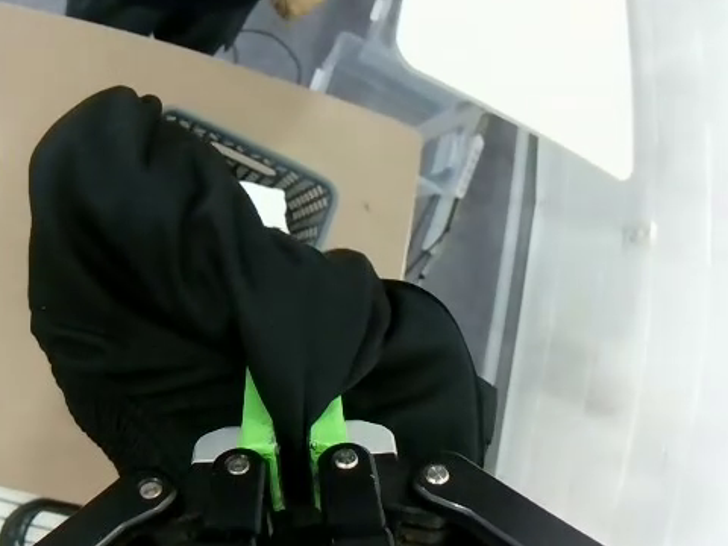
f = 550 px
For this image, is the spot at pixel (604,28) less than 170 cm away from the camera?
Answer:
yes
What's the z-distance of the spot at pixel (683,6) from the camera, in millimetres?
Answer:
1504 mm
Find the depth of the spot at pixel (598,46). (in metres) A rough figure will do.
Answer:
1.07 m
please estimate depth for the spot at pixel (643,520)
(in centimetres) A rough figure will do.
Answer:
125 cm
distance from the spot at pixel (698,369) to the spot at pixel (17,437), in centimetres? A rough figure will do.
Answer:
147 cm
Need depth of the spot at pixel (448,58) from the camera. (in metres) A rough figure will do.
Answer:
0.87 m
